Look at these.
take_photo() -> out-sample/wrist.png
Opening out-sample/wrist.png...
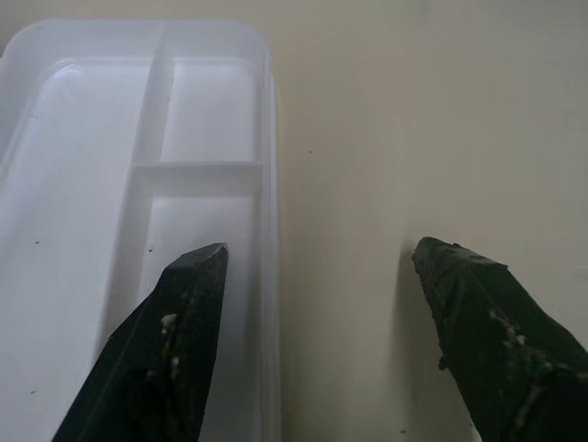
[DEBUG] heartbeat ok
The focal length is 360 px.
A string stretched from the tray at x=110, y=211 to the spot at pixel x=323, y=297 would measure 72 millimeters.
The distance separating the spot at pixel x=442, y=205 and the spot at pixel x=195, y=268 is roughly 79 millimeters.
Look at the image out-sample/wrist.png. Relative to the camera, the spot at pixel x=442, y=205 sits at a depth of 116 millimeters.
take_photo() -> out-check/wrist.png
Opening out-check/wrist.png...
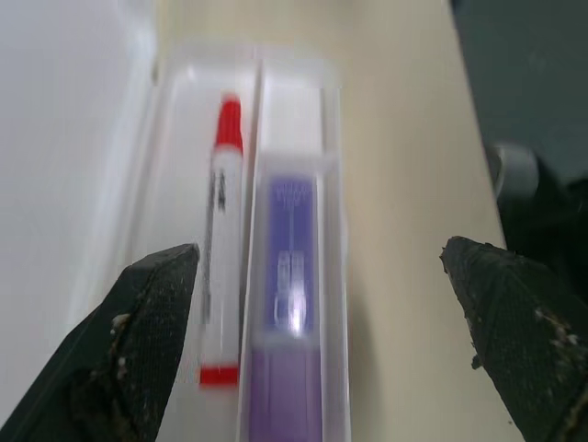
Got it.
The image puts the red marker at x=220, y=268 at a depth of 152 millimeters.
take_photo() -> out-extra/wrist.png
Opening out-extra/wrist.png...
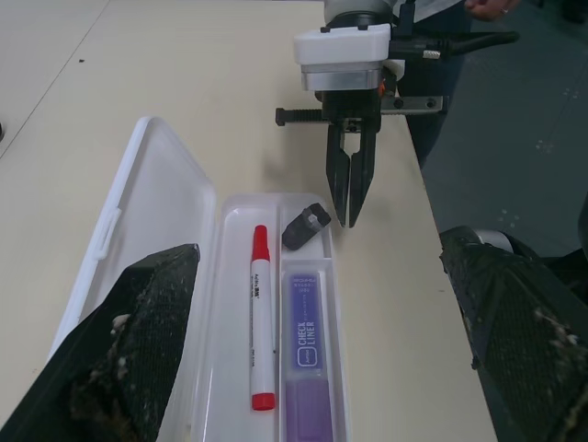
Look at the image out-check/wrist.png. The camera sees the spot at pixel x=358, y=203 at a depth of 177 millimeters.
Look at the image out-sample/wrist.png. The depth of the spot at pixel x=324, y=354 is 98 millimeters.
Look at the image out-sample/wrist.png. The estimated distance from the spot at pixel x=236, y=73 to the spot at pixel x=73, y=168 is 68 millimeters.
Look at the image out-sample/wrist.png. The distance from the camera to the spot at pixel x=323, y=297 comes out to 104 millimeters.
